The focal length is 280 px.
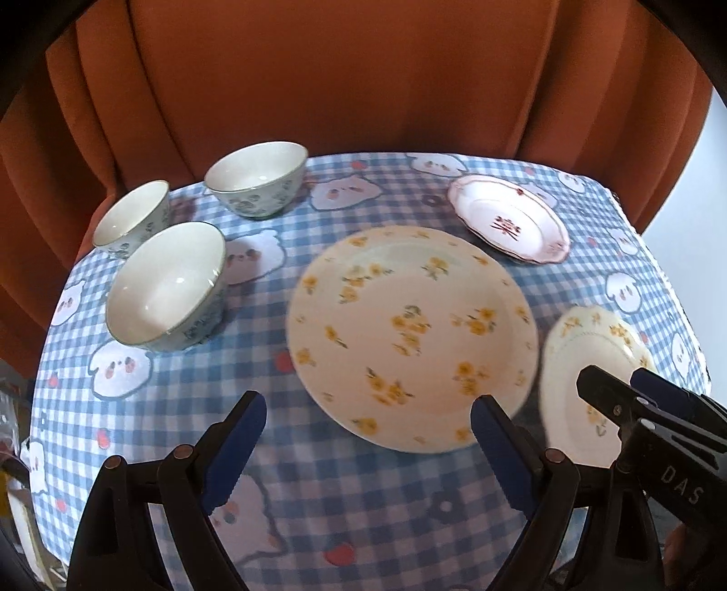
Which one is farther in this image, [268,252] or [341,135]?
[341,135]

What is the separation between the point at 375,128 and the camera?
1.257 feet

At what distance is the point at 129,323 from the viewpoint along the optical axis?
0.18 m

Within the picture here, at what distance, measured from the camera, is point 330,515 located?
165 millimetres

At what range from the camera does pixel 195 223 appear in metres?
0.21

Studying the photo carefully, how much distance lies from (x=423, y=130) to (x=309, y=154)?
7.85 inches

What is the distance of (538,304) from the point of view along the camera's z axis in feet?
0.89

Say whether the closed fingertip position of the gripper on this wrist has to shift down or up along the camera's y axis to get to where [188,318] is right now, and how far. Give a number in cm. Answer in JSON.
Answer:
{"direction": "up", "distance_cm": 3.4}

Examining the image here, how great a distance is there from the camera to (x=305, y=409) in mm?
208

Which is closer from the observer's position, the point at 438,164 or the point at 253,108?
the point at 253,108

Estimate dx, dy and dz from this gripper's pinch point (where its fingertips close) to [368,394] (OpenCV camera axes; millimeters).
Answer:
(2, 18, 57)

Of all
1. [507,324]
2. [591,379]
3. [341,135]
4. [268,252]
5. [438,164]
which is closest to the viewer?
[591,379]

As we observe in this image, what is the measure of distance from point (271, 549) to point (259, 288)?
23.9 centimetres

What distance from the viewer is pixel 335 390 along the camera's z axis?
183 millimetres

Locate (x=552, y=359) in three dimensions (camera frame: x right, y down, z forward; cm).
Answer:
(16.5, 3.7, 20.6)

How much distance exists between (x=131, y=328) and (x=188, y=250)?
0.296 feet

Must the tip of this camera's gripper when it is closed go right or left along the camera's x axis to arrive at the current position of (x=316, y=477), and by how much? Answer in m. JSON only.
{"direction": "left", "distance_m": 0.036}

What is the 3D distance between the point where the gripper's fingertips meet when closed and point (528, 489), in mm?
87

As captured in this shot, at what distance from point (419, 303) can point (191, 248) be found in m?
0.22

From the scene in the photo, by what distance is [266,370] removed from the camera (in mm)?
223

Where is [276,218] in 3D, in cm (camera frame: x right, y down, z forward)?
(-11.3, -12.5, 32.5)

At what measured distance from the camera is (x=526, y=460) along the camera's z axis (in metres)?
0.06

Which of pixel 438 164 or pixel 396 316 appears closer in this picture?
pixel 396 316

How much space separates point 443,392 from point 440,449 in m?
0.05

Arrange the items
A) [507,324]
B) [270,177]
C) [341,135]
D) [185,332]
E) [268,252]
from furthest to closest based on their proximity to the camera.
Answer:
[341,135] → [270,177] → [268,252] → [507,324] → [185,332]

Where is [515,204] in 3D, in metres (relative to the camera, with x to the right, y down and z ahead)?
(0.223, -0.169, 0.350)

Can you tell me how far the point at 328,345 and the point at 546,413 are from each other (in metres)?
0.18
